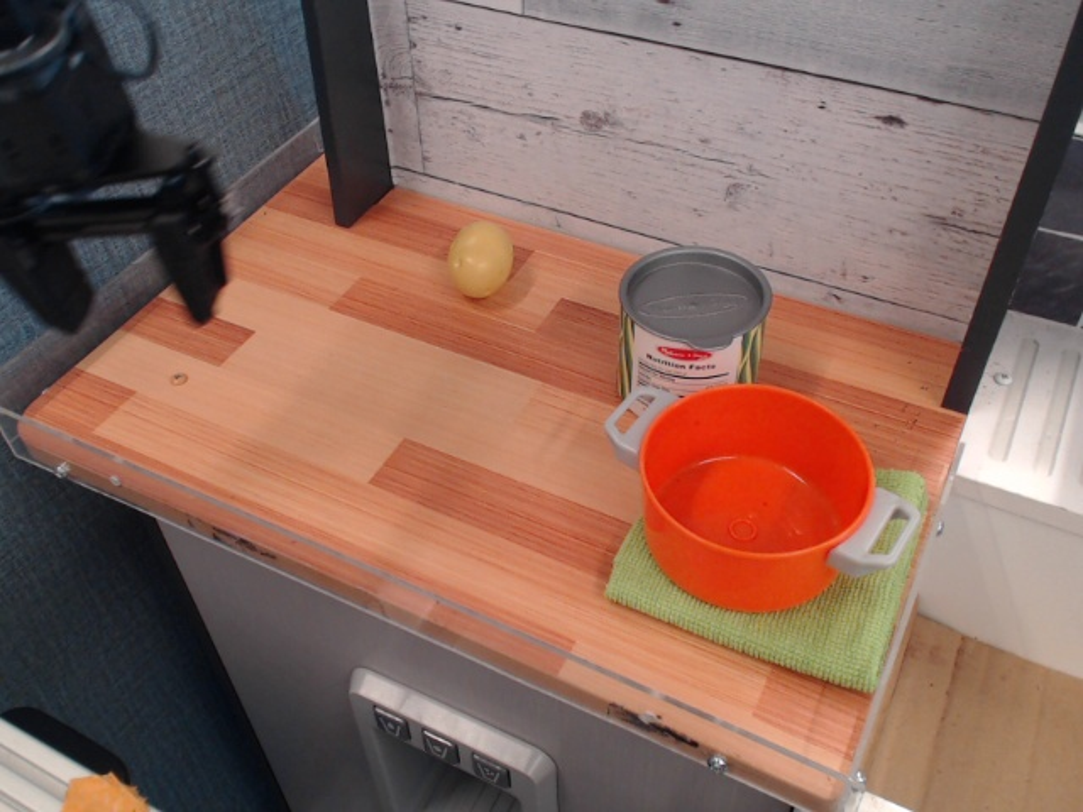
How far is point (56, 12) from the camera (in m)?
0.33
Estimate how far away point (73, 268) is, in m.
0.39
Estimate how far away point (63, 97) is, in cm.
32.2
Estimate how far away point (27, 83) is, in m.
0.31
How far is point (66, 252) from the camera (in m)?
0.39
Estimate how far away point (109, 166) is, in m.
0.34
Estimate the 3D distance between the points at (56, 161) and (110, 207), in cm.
2.9
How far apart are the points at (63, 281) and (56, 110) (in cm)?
8.5
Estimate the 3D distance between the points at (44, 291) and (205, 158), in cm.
8.8
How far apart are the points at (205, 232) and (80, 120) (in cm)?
5.3
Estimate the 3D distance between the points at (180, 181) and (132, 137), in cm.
2.3
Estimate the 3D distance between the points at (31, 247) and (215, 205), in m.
0.07
